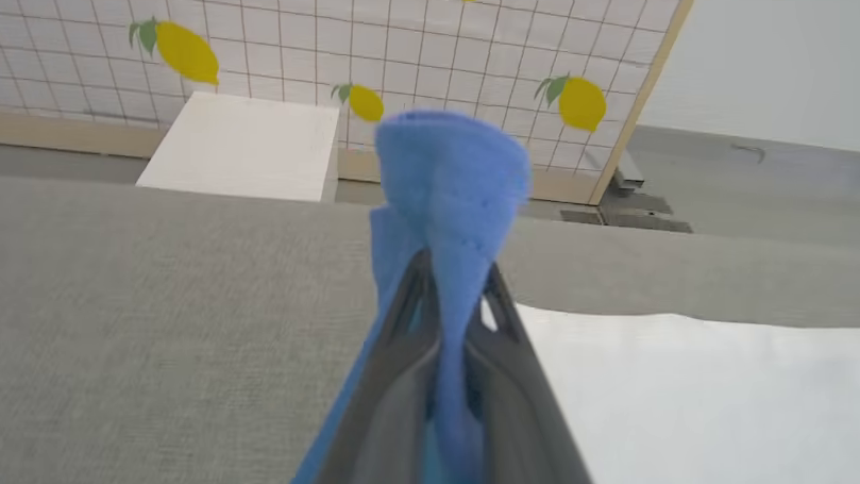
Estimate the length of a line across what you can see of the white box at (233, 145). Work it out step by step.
True size ≈ 23.2 cm
Endpoints: (164, 138), (335, 156)
Size in the image = √((335 − 164)² + (156 − 138)²) = 172 px
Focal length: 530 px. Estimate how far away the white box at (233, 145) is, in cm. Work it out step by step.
Distance from the camera = focal length × true size / size in the image = 530 × 23.2 / 172 = 71.5 cm
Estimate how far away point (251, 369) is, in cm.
24.5
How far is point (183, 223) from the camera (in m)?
0.31
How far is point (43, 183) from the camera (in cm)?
32.6
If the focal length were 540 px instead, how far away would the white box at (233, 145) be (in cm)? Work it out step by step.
Distance from the camera = focal length × true size / size in the image = 540 × 23.2 / 172 = 72.8 cm
